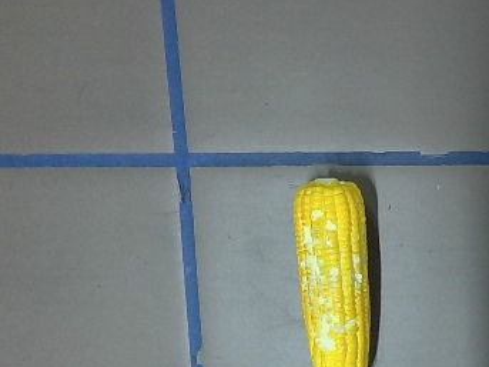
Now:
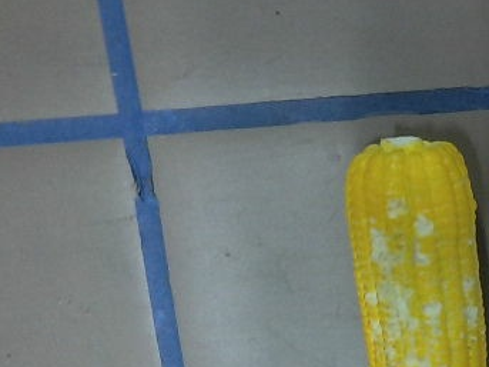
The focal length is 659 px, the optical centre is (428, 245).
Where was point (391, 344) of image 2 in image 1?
[311, 291]
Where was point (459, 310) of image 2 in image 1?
[349, 274]
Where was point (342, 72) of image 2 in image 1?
[301, 139]
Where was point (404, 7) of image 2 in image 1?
[337, 106]
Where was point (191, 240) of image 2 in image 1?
[209, 227]
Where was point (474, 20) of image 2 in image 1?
[376, 115]
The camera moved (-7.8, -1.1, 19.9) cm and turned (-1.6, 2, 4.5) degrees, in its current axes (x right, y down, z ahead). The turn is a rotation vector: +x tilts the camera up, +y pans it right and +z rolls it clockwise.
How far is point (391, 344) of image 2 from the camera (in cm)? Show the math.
Match in image 1: (311, 291)
Lens distortion: small
Corrected for the turn = (311, 291) rotated by (1.6, -2, -4.5) degrees = (291, 283)
Parallax in x = 291 - 391 = -100 px
Pixels from centre = 291 - 428 = -137 px
Depth = (focal length * move right - pixels from centre * move ahead) / parallax = (659 * (-7.8) - (-137) * 19.9) / (-100) = (-5140.2 - (-2726.3)) / (-100) = -2413.9 / (-100) = 24.1 cm
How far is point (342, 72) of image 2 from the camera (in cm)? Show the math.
Match in image 1: (301, 139)
Lens distortion: small
Corrected for the turn = (301, 139) rotated by (1.6, -2, -4.5) degrees = (268, 131)
Parallax in x = 268 - 342 = -74 px
Pixels from centre = 268 - 428 = -160 px
Depth = (focal length * move right - pixels from centre * move ahead) / parallax = (659 * (-7.8) - (-160) * 19.9) / (-74) = (-5140.2 - (-3184)) / (-74) = -1956.2 / (-74) = 26.4 cm
